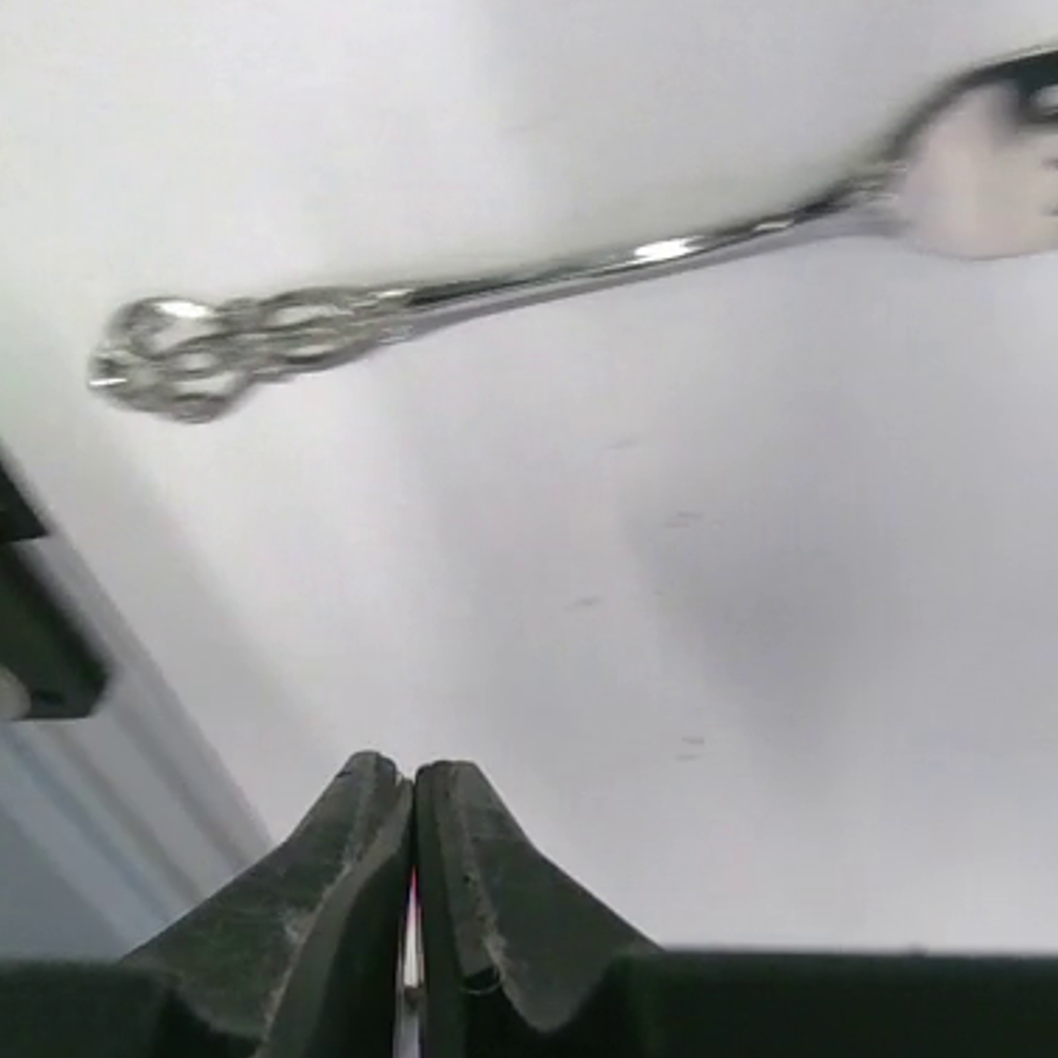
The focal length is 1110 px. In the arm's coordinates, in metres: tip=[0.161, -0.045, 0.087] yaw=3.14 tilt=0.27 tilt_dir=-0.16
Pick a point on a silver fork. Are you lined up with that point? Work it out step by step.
Silver fork: pixel (1011, 164)
Going straight down, the gripper lands at: (523, 445)
Gap right in the image ≈ 0.061 m
Gap up in the image ≈ 0.059 m
Image right, in the arm's axes = (cos(yaw), sin(yaw)) = (cos(3.14), sin(3.14)) = (-1.000, 0.002)
Image up, in the arm's axes = (-sin(yaw), cos(yaw)) = (-0.002, -1.000)
Move = gap right × image right + gap up × image up = 0.061 × (-1.000, 0.002) + 0.059 × (-0.002, -1.000) = (-0.061, -0.059) m
Goal = tip + move = (0.161, -0.045) + (-0.061, -0.059) = (0.100, -0.104) m
Length of the move = √((-0.061)² + (-0.059)²) = 0.085 m
Lined up (within 0.02 m)? 0.085 ≥ 0.02, so no
